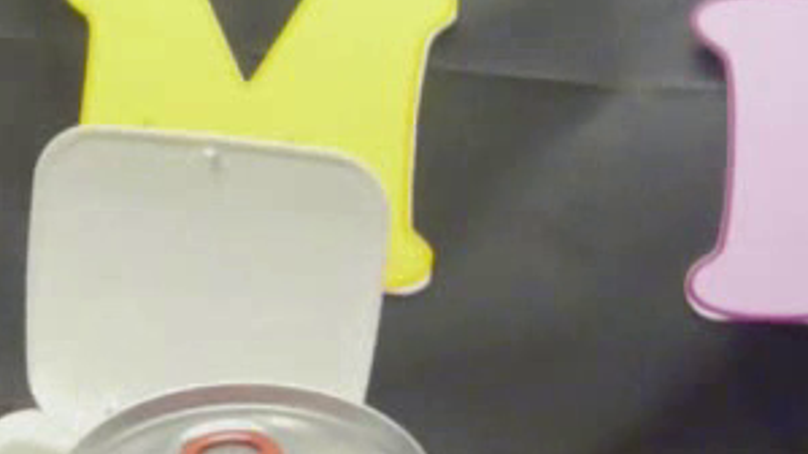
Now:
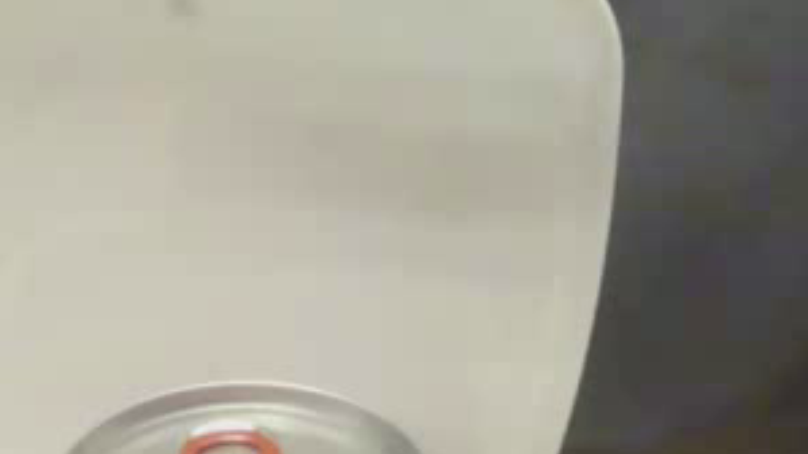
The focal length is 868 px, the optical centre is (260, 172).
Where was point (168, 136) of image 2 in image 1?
[192, 234]
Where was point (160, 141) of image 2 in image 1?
[188, 236]
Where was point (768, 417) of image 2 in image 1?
out of view
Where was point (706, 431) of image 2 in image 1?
out of view
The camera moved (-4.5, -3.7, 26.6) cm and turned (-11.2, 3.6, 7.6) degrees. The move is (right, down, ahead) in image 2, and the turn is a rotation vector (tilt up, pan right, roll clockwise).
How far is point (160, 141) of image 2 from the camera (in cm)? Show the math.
Same point in image 1: (188, 236)
Lens distortion: too large to triangulate
Estimated depth ~ 18.4 cm
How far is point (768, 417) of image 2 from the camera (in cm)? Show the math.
Same point in image 1: out of view, so can't triangulate
Estimated depth ~ 44.0 cm
